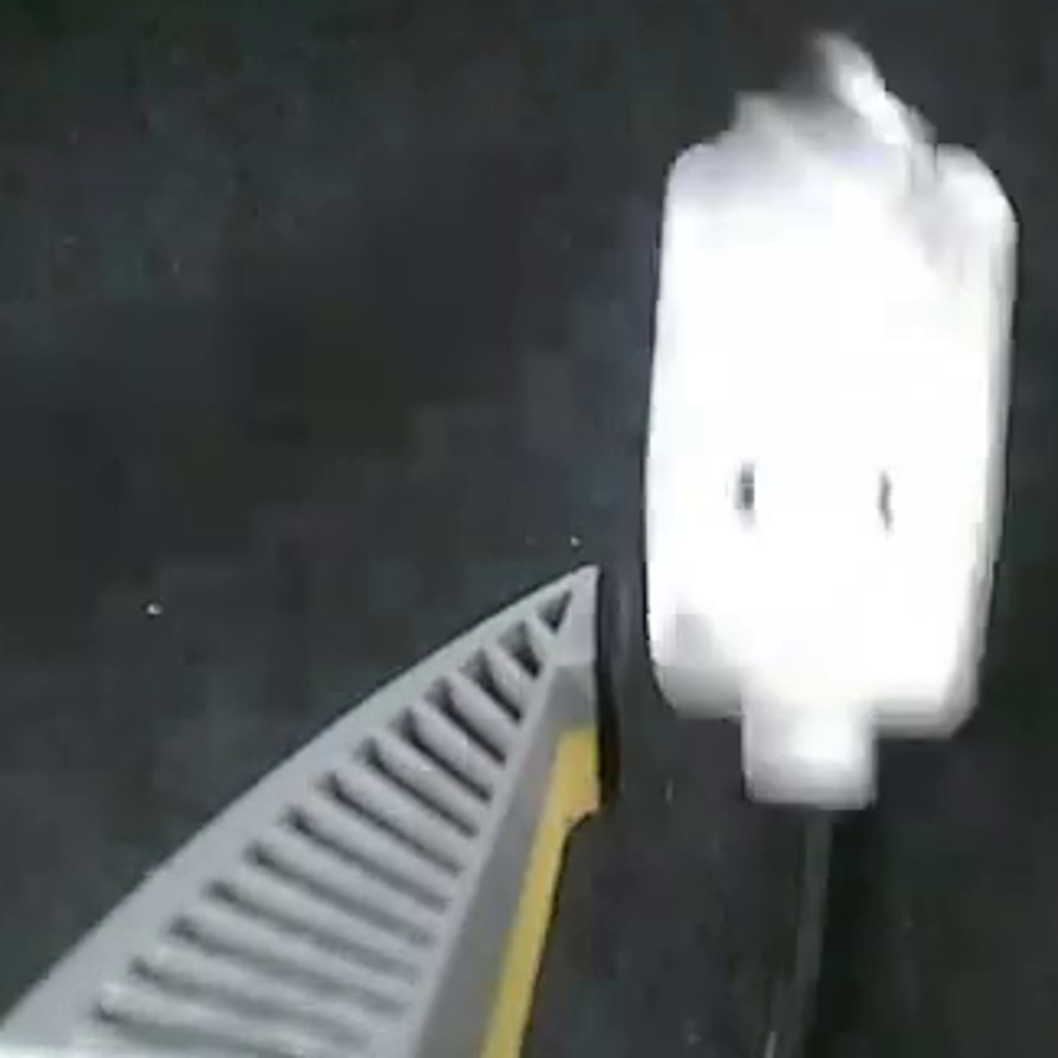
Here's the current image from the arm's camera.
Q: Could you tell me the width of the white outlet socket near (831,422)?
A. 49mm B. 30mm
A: B
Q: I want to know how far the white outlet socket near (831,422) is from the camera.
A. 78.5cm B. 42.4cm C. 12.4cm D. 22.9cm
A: C
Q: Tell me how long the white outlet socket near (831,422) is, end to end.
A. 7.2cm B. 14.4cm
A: A
